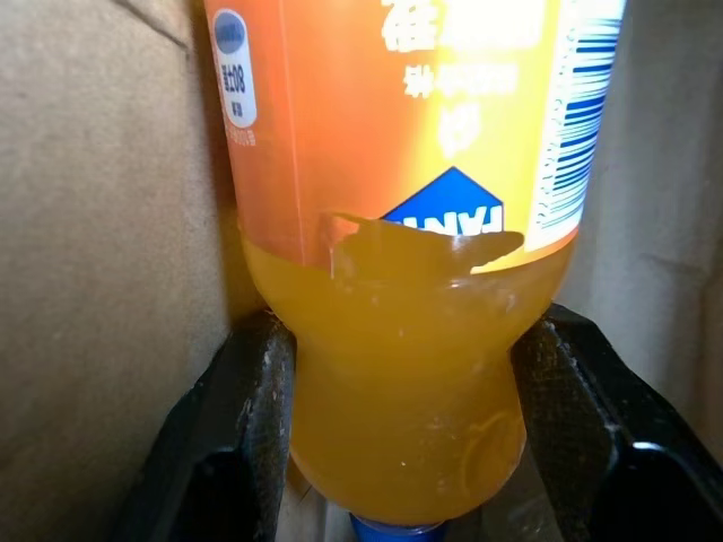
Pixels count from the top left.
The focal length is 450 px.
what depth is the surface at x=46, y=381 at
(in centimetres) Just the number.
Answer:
5.5
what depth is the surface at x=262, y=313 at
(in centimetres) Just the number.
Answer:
8.7
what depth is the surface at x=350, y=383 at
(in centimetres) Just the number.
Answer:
8.1
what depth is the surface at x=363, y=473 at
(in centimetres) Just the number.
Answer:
9.6
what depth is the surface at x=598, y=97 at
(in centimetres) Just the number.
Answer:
6.3
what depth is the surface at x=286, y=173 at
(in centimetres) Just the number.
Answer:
6.3
